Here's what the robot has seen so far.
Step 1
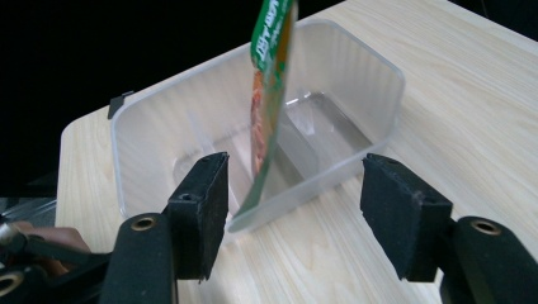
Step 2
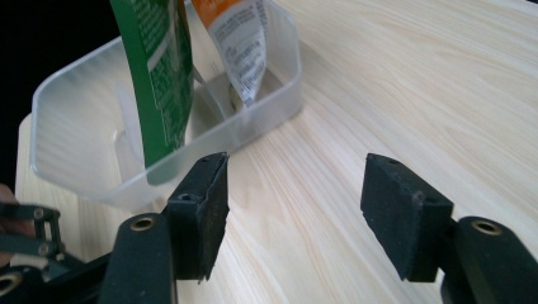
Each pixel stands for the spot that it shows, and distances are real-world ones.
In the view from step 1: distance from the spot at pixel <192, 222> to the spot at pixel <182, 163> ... 26.7 centimetres
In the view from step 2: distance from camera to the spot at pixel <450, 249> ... 6.6 centimetres
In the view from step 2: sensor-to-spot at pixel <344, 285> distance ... 19.4 centimetres
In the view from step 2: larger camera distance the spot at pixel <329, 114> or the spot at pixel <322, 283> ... the spot at pixel <329, 114>
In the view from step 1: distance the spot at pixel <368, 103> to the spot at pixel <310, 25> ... 10.1 centimetres
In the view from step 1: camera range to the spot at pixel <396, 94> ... 23.2 centimetres
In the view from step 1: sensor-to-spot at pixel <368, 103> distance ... 27.5 centimetres
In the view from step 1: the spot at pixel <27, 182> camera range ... 102.4 centimetres
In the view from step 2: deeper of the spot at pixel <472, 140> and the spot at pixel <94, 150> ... the spot at pixel <94, 150>
